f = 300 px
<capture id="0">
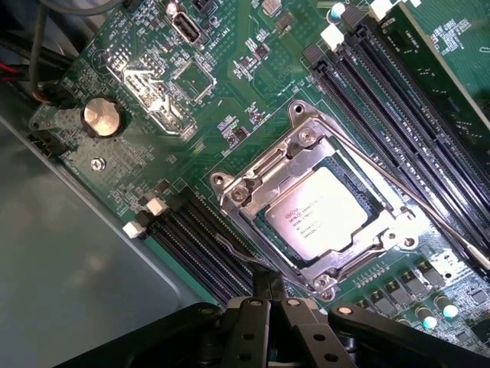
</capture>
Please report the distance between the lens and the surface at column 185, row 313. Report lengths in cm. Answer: 9.3
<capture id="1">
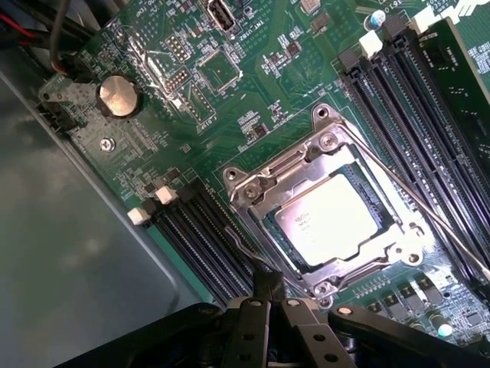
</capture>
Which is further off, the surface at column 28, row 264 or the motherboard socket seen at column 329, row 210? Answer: surface at column 28, row 264
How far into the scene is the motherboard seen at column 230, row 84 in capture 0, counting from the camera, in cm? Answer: 15.2
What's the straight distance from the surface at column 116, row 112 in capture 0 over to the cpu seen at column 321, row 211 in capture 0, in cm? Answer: 12.0
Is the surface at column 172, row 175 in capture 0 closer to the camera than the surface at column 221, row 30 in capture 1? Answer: No
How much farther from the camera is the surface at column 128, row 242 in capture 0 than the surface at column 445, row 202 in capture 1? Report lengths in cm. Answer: 2.5
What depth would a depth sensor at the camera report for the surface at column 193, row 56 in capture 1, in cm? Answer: 14.8
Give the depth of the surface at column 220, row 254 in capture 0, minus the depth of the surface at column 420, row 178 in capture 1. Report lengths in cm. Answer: 2.8
